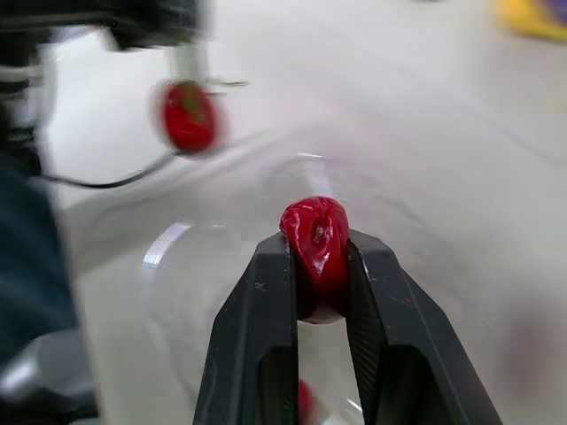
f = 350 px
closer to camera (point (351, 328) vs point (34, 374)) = point (351, 328)
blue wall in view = no
